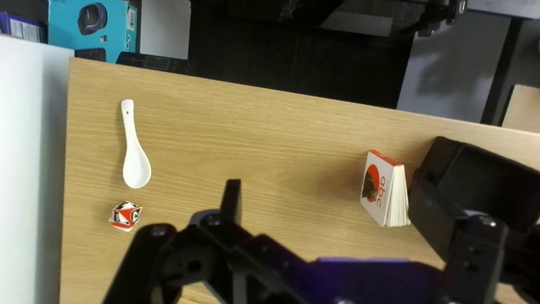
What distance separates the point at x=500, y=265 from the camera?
86 mm

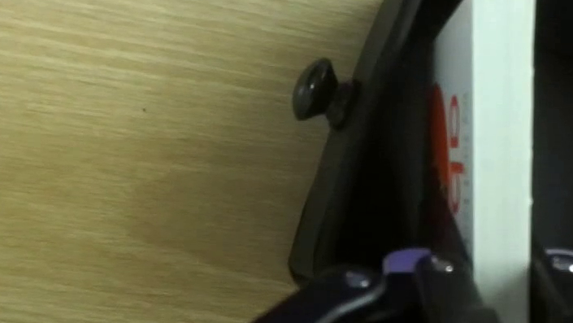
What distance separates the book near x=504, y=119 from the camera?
124 mm

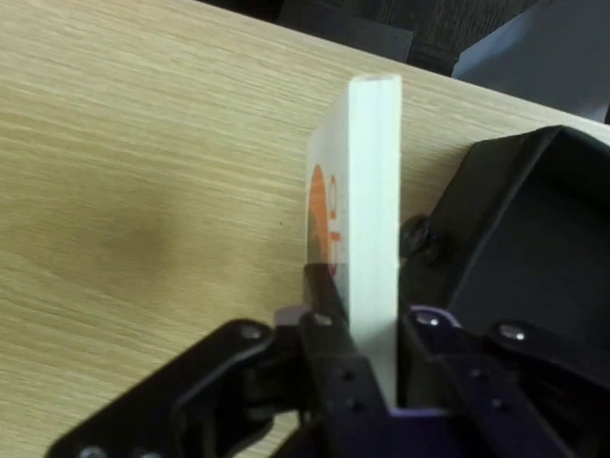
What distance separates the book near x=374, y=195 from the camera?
135 mm

